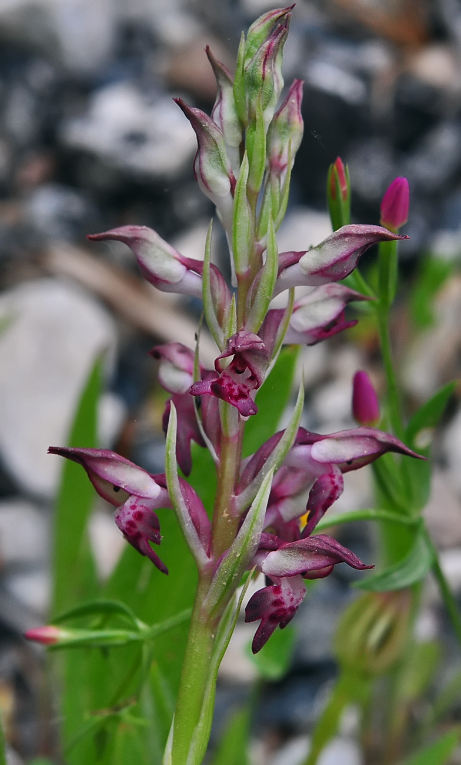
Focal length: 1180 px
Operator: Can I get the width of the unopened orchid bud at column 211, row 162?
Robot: 0.4cm
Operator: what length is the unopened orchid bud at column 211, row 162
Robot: 1.7cm
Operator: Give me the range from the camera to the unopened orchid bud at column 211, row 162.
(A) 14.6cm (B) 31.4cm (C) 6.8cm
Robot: (A)
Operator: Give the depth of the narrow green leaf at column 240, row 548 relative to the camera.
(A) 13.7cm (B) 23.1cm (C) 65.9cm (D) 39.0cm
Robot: (A)
